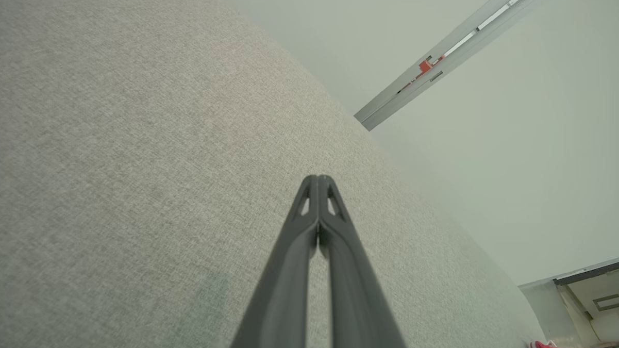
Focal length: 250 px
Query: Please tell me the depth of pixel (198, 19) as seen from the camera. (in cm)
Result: 27.7 cm
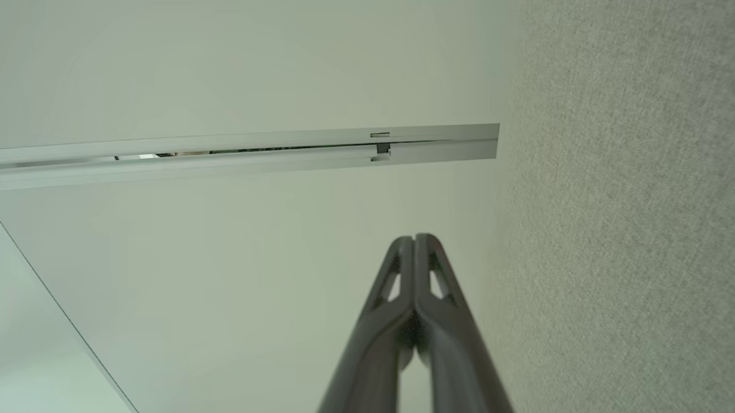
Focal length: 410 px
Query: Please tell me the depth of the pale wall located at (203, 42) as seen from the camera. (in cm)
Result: 66.2 cm
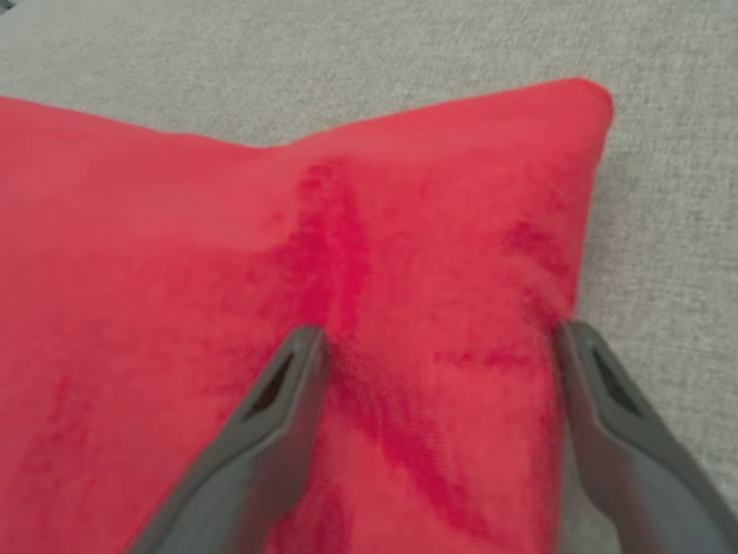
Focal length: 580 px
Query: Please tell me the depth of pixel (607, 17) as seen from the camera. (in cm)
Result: 17.0 cm
